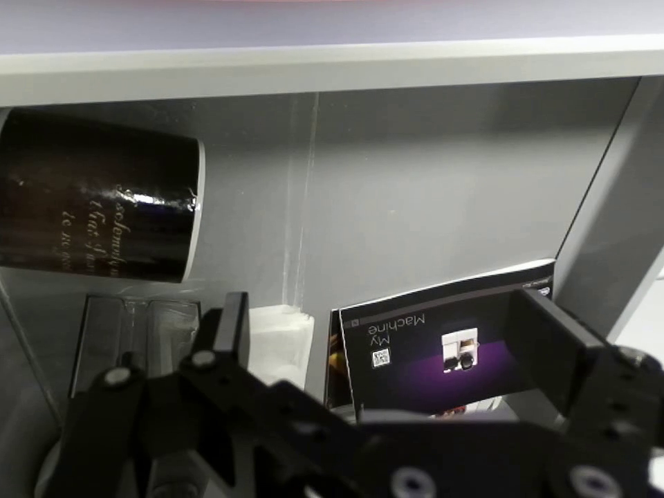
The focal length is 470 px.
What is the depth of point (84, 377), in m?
0.299
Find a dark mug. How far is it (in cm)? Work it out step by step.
Location: (92, 185)
Opposite edges: (81, 273), (100, 123)
Span in the image = sqrt((100 - 81)**2 + (273 - 123)**2) = 151 px
Physical span ~ 8.0 cm
Distance from the camera = focal length * physical span / span in the image = 470 * 8.0 / 151 = 24.9 cm
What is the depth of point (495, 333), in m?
0.464
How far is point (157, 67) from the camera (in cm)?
14.9
